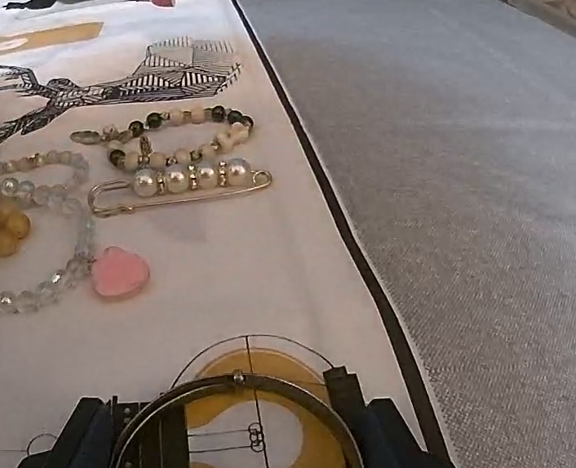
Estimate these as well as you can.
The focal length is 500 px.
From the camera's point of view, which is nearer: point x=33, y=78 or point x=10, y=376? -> Point x=10, y=376
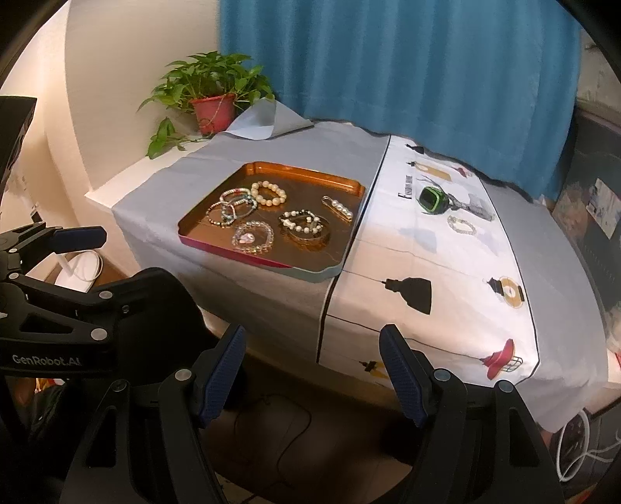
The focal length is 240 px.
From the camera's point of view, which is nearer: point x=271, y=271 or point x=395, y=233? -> Point x=271, y=271
